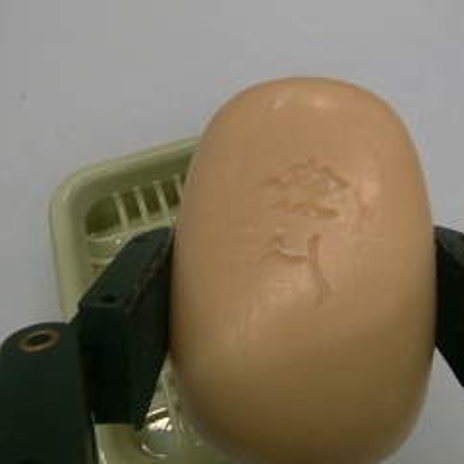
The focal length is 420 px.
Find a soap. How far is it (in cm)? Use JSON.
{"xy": [302, 327], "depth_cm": 7.2}
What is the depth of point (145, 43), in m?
0.25
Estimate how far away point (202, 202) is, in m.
0.09
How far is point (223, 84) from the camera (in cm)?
23.1
